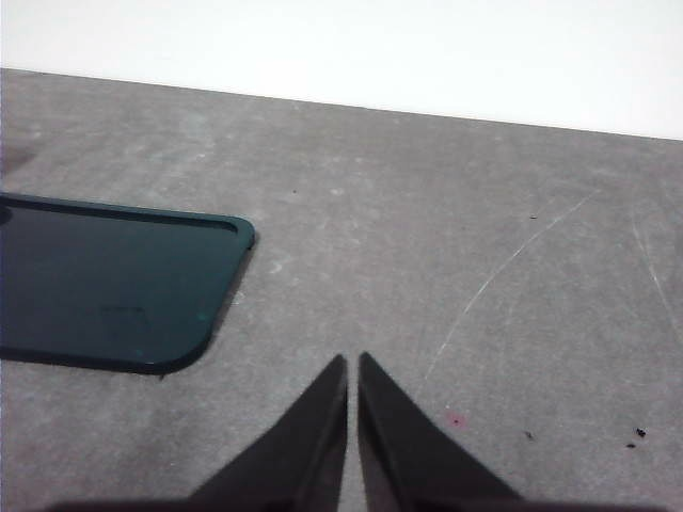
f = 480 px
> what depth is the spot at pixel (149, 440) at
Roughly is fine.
About 23cm.
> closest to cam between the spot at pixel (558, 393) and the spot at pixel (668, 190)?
The spot at pixel (558, 393).
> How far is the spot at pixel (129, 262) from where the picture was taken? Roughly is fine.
About 34cm.
